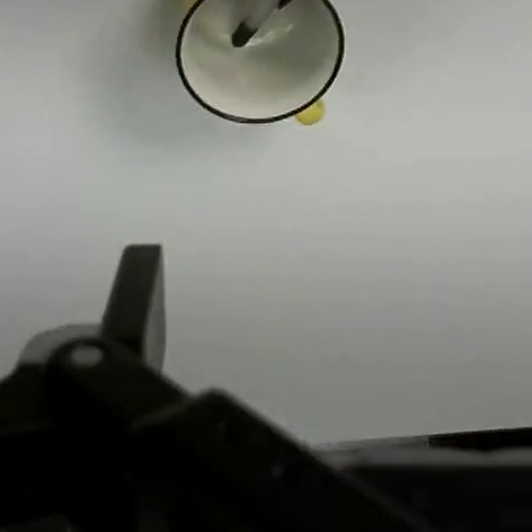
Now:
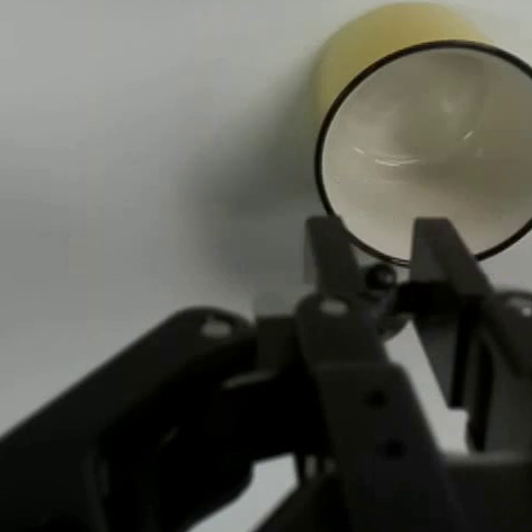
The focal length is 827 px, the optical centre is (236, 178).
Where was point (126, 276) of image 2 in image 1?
[43, 132]
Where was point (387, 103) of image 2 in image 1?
out of view
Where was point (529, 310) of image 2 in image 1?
on the gripper
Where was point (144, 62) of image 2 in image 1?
out of view
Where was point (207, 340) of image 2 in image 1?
on the gripper
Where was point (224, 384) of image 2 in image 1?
on the gripper
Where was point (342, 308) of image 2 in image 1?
on the gripper
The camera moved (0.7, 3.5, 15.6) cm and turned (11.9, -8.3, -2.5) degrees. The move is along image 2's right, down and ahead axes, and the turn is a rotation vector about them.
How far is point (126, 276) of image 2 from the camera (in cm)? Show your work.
In image 1: (43, 132)
Lens distortion: small
With the camera's turn undone = (43, 132) rotated by (-11.9, 8.3, 2.5) degrees = (164, 298)
Disparity in x = 164 − 126 = 38 px
Pixels from centre = 164 − 236 = -72 px
Depth = (focal length × move right − pixels from centre × move ahead) / disparity = (827 × 0.7 − (-72) × 15.6) / 38 = (578.9 − (-1123.2)) / 38 = 1702.1 / 38 = 44.8 cm
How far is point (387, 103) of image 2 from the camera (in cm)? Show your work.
In image 1: out of view, so can't triangulate
Depth ≈ 36.2 cm
